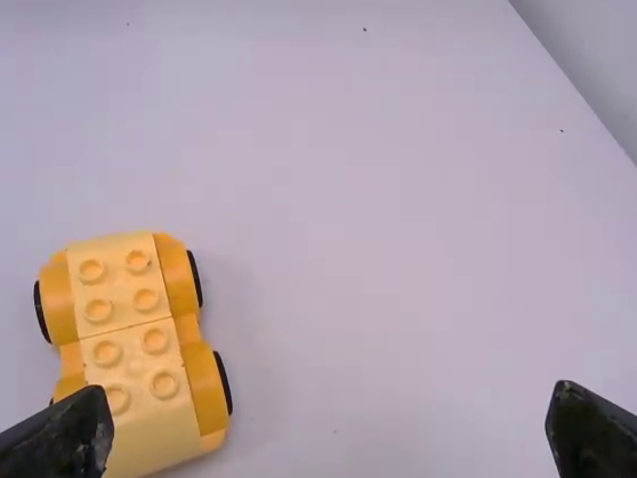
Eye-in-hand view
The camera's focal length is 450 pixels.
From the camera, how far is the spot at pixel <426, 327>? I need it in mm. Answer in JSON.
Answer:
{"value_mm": 231}
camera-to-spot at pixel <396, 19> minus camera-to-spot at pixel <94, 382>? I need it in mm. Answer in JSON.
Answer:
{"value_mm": 221}
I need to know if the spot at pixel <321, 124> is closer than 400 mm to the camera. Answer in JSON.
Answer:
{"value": true}
